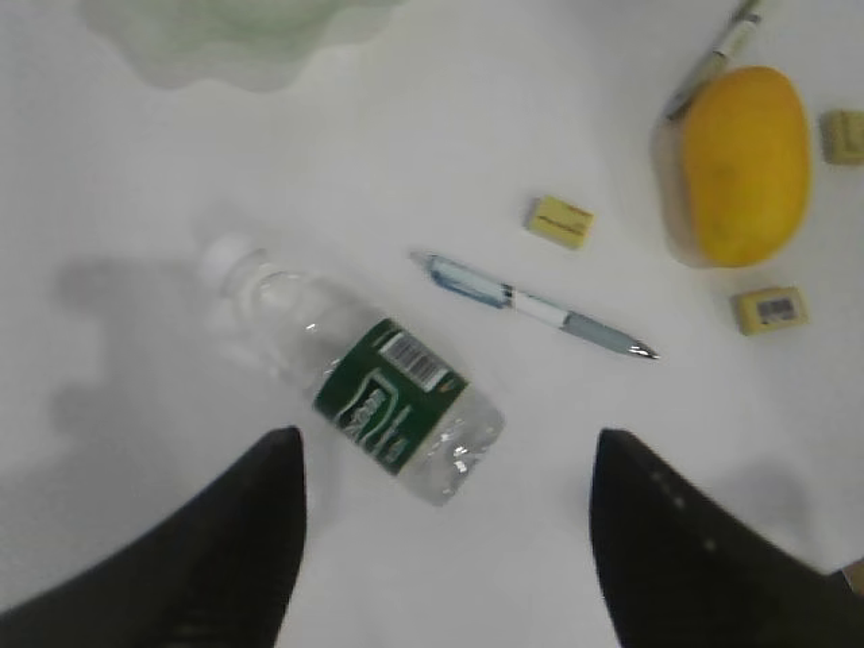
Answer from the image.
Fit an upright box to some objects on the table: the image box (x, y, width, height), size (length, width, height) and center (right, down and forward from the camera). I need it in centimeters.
- plastic bottle: [202, 235, 302, 270], [18.5, 5.8, 5.6], [-5.0, 1.0, 34.1] cm
- yellow mango: [683, 68, 127, 199], [10.6, 5.9, 5.2], [17.0, -8.3, 36.9] cm

